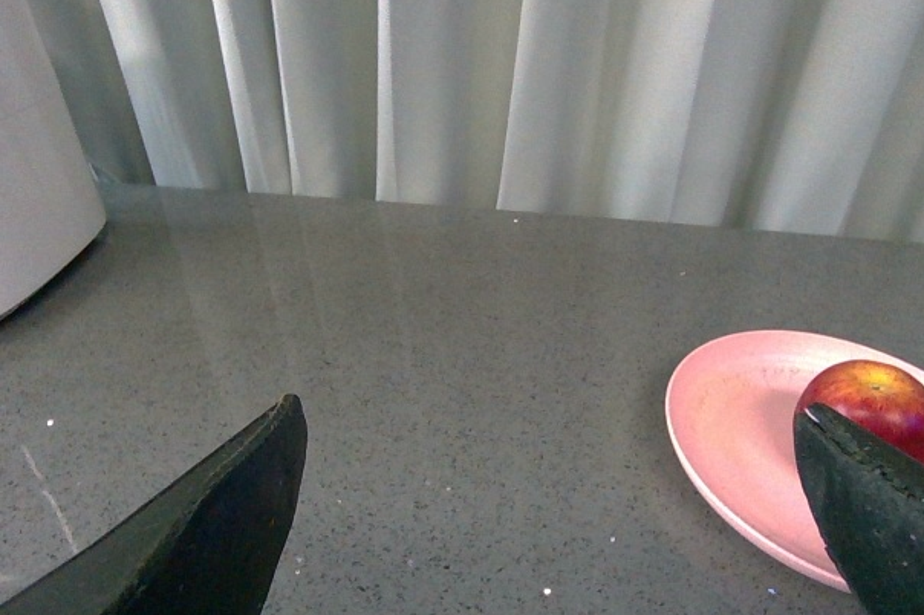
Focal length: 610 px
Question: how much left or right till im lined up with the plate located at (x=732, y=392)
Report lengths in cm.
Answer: right: 18

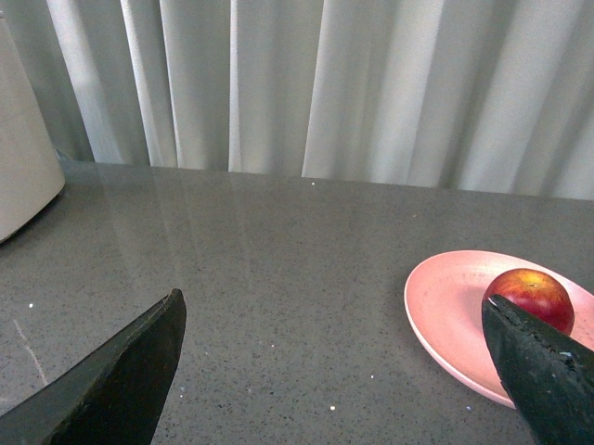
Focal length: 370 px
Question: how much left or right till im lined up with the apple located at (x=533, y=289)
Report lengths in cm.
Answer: right: 22

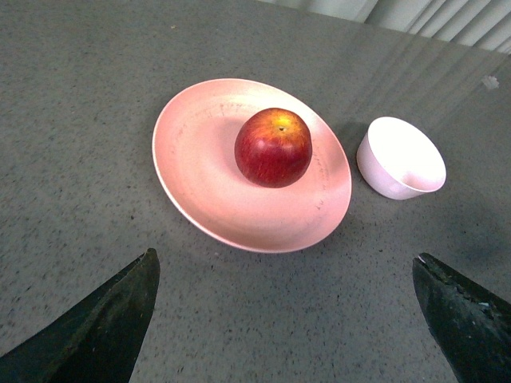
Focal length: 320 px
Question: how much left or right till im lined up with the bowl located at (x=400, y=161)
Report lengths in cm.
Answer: right: 20

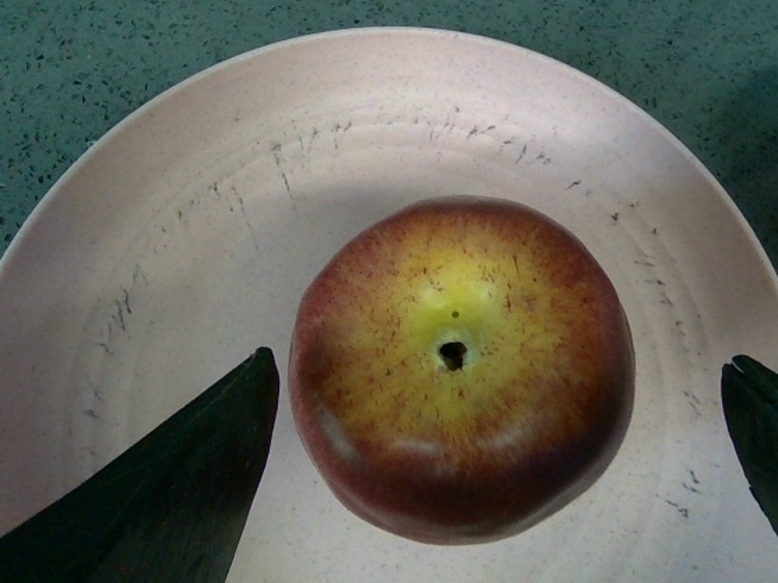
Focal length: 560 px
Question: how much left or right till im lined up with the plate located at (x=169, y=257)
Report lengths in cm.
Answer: left: 9

